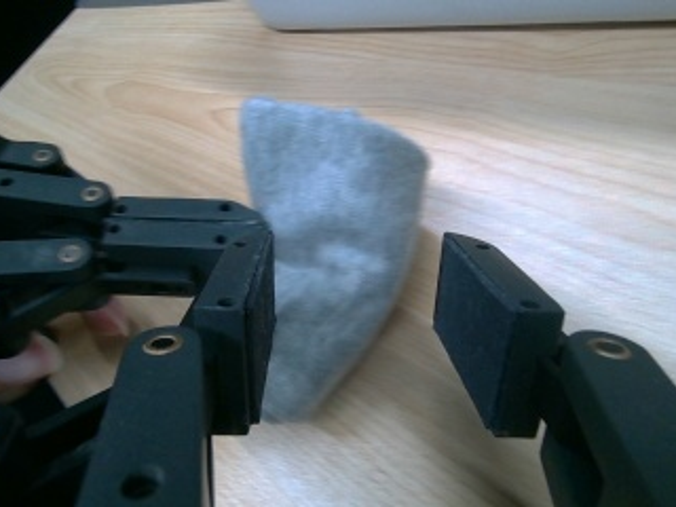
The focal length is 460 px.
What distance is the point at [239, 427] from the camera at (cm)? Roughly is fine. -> Roughly 7 centimeters from the viewpoint.
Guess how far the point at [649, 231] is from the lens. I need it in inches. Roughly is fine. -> It's 5 inches away.
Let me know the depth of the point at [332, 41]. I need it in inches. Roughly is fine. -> It's roughly 8 inches from the lens.
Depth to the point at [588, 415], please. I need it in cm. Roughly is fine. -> Approximately 6 centimeters.
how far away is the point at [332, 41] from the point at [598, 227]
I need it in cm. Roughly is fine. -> Best guess: 15 centimeters.
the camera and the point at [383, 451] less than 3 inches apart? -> No.
